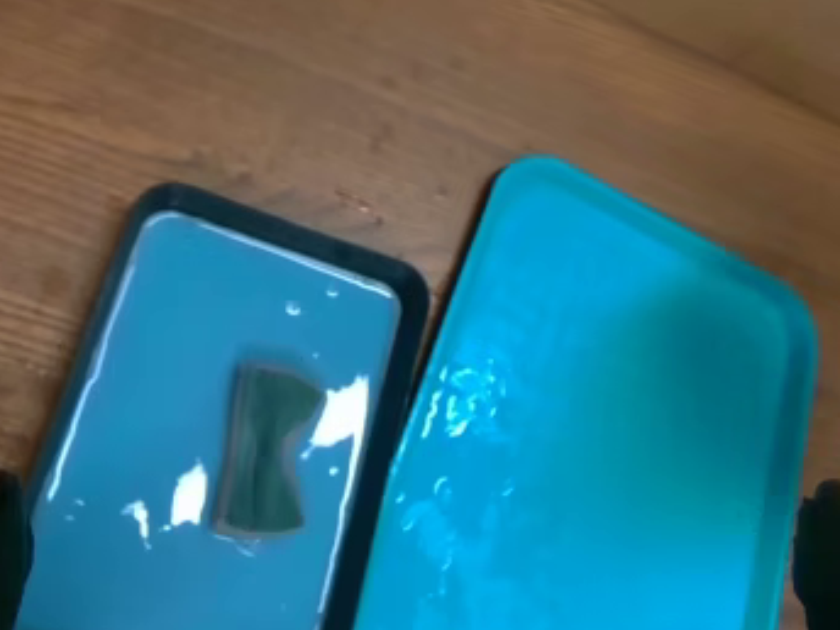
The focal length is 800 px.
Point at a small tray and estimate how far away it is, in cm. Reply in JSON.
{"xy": [235, 291], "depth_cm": 49.2}
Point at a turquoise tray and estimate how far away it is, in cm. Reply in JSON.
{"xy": [584, 528], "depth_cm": 53.5}
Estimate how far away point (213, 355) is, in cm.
47.7
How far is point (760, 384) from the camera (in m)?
0.62
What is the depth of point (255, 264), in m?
0.50
